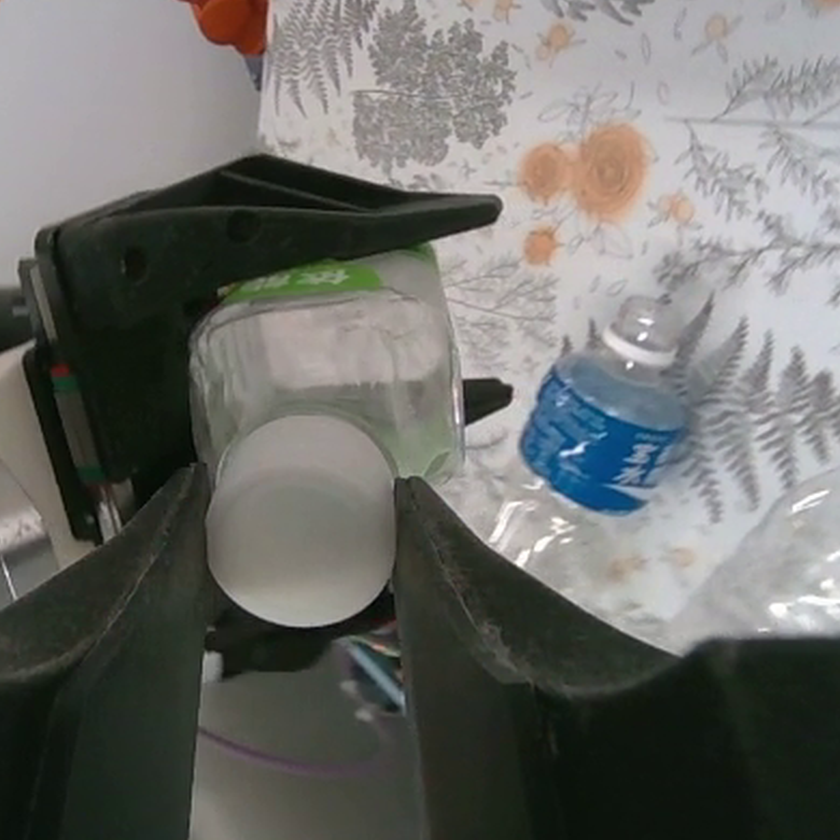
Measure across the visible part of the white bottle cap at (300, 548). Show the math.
Physical size ≈ 3.5 cm
Opposite edges: (300, 416), (300, 627)
Size in pixels = 627 - 416 = 211 px
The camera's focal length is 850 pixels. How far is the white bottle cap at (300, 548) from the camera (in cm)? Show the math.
Distance = focal length × physical size / size in pixels = 850 × 3.5 / 211 = 14.1 cm
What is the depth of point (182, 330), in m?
0.20
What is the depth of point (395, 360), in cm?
17.1
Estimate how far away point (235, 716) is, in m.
0.80
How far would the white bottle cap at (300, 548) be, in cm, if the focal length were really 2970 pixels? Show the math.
Distance = focal length × physical size / size in pixels = 2970 × 3.5 / 211 = 49.3 cm
